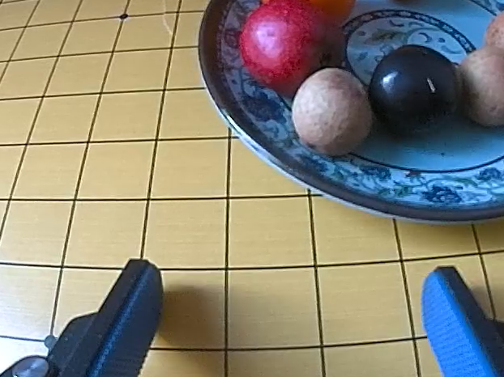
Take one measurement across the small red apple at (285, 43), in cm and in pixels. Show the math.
Real size ≈ 2.9 cm
Edge pixels: (247, 70), (326, 16)
Size in pixels = √((326 - 247)² + (70 - 16)²) = 96 px
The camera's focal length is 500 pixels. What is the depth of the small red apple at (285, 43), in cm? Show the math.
Distance = focal length × real size / size in pixels = 500 × 2.9 / 96 = 15.1 cm
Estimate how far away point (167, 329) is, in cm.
11.8
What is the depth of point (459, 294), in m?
0.098
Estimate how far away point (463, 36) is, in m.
0.186
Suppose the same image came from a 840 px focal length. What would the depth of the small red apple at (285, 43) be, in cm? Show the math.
Distance = focal length × real size / size in pixels = 840 × 2.9 / 96 = 25.4 cm
